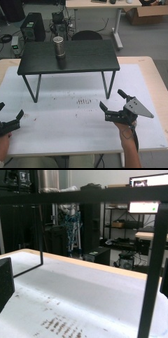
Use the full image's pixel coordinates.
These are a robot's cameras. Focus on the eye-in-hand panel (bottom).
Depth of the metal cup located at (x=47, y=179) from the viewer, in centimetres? approximately 28.8 centimetres
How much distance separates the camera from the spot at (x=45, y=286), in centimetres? approximately 38.8 centimetres
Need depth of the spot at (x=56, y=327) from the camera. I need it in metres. approximately 0.259 metres
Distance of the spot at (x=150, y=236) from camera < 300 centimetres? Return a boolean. true
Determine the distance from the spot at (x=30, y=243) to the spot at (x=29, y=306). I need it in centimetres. approximately 202.2 centimetres
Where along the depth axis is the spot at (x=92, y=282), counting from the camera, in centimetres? approximately 41.3 centimetres
